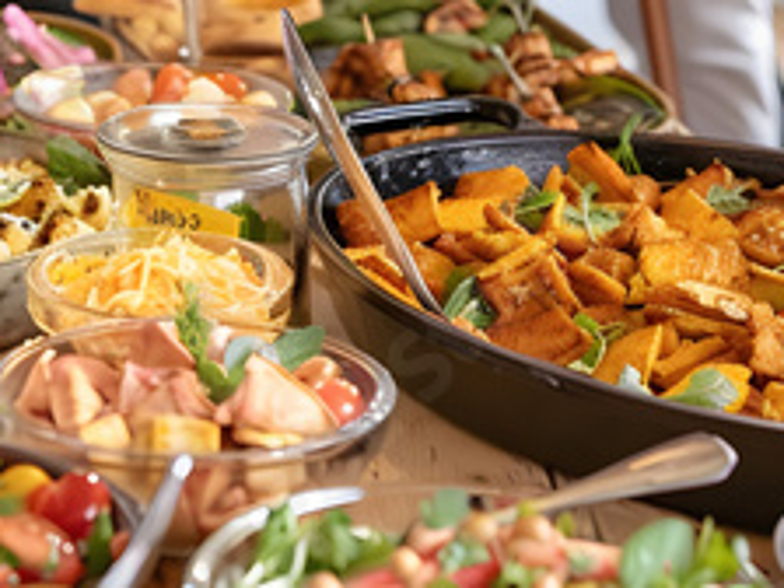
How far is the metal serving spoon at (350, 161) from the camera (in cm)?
117.3
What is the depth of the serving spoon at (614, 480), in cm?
80.4
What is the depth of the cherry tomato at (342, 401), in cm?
91.1
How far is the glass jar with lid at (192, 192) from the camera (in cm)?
115.8
